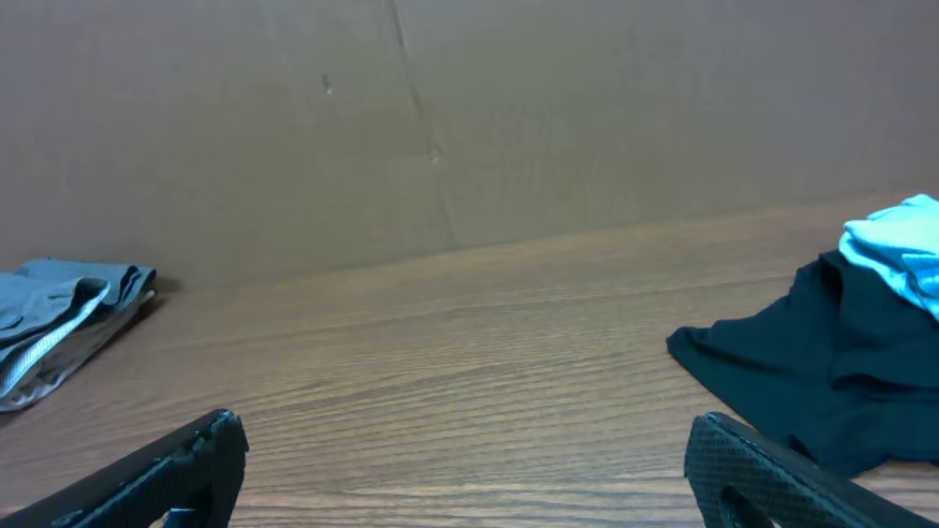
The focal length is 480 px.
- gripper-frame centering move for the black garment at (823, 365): right 25 centimetres / down 13 centimetres
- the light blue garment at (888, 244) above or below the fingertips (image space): above
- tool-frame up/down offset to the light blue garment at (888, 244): down 7 centimetres
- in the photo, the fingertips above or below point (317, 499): above
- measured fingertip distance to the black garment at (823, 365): 34 centimetres
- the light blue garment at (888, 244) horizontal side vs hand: right
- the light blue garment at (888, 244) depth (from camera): 36 centimetres
